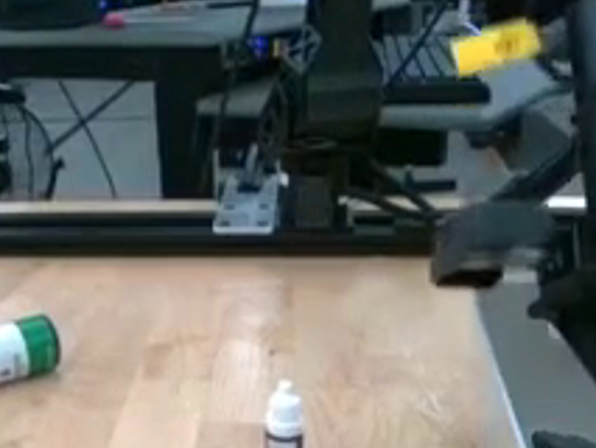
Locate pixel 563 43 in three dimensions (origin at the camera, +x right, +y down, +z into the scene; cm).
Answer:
(11.0, -7.6, 42.2)

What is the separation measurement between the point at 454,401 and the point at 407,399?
2.5cm

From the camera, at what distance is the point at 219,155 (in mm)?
1115

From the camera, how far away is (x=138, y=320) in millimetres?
628

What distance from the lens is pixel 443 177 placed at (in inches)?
40.96

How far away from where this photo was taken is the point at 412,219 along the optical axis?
0.793 metres

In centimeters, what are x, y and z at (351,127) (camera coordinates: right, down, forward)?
(3.7, -7.4, 73.8)

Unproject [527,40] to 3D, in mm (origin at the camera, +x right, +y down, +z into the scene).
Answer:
(100, -82, 442)

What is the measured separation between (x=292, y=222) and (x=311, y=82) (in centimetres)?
12.8

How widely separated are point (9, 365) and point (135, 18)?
0.914m

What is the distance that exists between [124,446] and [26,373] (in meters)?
0.104

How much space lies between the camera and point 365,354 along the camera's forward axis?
0.581 meters

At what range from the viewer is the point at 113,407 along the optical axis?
19.83 inches

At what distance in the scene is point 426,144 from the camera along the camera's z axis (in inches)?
41.21

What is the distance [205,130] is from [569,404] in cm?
79.1

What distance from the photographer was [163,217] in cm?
81.7

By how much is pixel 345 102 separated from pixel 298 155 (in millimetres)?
63

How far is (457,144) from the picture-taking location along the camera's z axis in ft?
3.470
